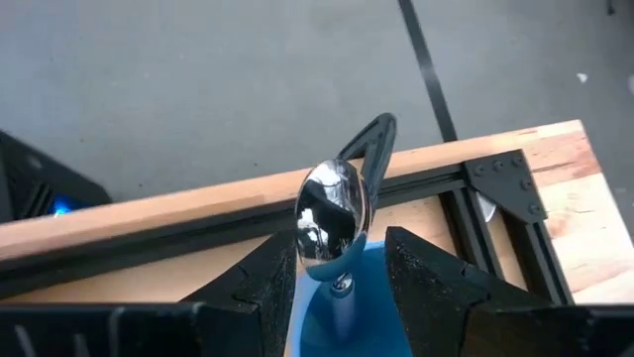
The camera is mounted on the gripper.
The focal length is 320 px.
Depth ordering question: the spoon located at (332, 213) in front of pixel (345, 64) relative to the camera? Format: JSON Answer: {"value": true}
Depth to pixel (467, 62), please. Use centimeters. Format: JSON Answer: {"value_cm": 142.4}
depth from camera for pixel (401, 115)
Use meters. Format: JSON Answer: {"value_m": 1.272}
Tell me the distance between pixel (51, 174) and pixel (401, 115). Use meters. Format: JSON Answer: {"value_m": 1.107}
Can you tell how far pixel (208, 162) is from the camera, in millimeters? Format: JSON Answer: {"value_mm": 1065}
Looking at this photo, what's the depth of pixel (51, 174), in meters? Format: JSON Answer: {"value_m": 0.643}
